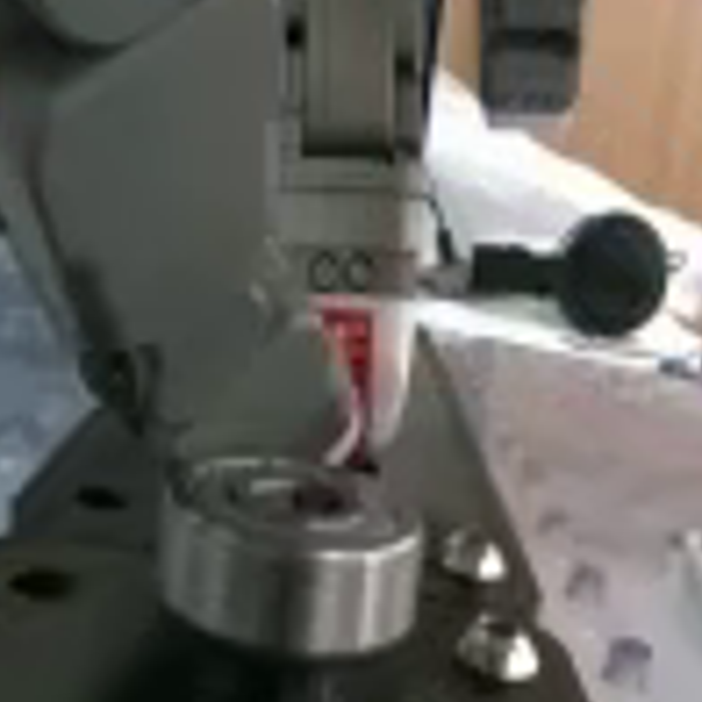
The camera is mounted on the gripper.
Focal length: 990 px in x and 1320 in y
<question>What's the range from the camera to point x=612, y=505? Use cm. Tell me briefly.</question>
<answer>The camera is 21 centimetres from point x=612, y=505.</answer>
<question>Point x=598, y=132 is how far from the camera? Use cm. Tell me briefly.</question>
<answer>Roughly 260 centimetres from the viewpoint.</answer>
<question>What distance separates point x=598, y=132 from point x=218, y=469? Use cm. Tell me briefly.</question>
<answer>Roughly 264 centimetres.</answer>
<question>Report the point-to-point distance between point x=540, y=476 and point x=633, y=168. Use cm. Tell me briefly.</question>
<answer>About 254 centimetres.</answer>
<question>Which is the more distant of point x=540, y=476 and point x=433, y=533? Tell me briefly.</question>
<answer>That would be point x=540, y=476.</answer>
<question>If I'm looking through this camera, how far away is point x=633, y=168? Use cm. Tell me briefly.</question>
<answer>Looks like 262 centimetres.</answer>
